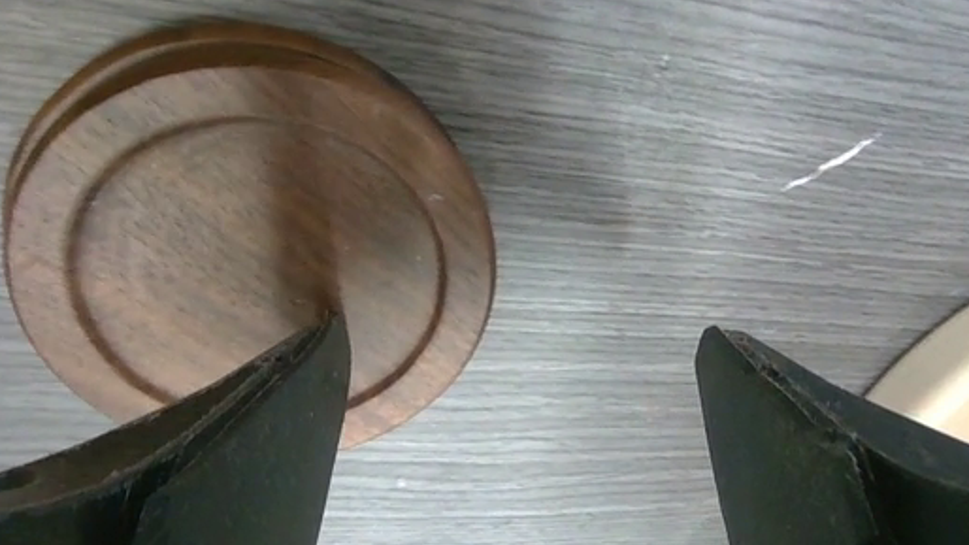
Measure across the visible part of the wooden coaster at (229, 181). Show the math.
Real span ≈ 8.7 cm
Opposite edges: (6, 201), (493, 258)
Span in the image = √((493 − 6)² + (258 − 201)²) = 490 px
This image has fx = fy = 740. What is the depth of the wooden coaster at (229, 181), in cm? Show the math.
Depth = focal length × real span ÷ span in the image = 740 × 8.7 ÷ 490 = 13.1 cm
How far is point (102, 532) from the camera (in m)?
0.06
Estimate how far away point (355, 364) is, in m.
0.16
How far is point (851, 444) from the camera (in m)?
0.08
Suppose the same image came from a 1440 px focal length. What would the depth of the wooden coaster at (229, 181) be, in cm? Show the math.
Depth = focal length × real span ÷ span in the image = 1440 × 8.7 ÷ 490 = 25.6 cm
